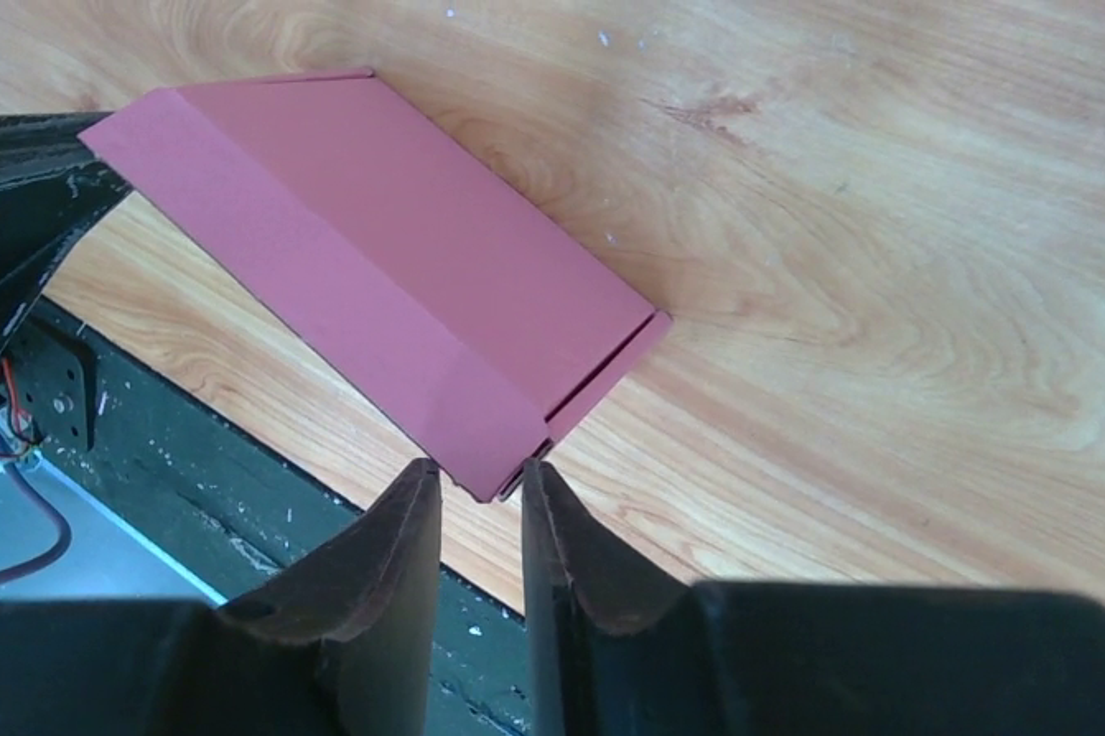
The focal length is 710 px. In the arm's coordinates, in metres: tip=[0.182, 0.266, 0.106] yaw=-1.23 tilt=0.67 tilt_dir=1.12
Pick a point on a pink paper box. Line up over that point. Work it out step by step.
Pink paper box: pixel (463, 312)
Going straight down, the gripper lands at: (451, 475)
Offset right in the picture: about -0.011 m
Offset up in the picture: about 0.027 m
Picture right, in the arm's axes = (cos(yaw), sin(yaw)) = (cos(-1.23), sin(-1.23)) = (0.334, -0.942)
Picture up, in the arm's axes = (-sin(yaw), cos(yaw)) = (0.942, 0.334)
Move = offset right * picture right + offset up * picture up = -0.011 * (0.334, -0.942) + 0.027 * (0.942, 0.334) = (0.022, 0.019) m
Goal = tip + move = (0.182, 0.266) + (0.022, 0.019) = (0.204, 0.285) m
Length of the move = sqrt(0.022^2 + 0.019^2) = 0.029 m
Lined up to begin with (within 0.02 m)? 0.029 >= 0.02, so no
